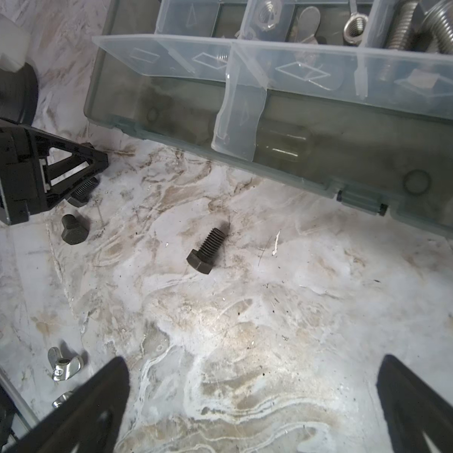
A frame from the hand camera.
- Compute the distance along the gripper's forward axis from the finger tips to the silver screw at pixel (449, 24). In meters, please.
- About 0.097 meters along the axis.
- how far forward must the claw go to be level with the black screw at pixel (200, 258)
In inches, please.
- The black screw at pixel (200, 258) is 4.3 inches ahead.
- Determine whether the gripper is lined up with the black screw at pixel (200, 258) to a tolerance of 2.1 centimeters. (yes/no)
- no
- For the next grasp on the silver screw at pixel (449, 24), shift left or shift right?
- Right, no doubt.
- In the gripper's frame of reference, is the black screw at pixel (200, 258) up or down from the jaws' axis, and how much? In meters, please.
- The TCP, moving up or down in the tool frame to center on the black screw at pixel (200, 258), needs to go 0.026 meters down.
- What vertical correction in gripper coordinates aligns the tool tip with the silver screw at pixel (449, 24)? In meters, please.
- The TCP, moving up or down in the tool frame to center on the silver screw at pixel (449, 24), needs to go 0.116 meters up.
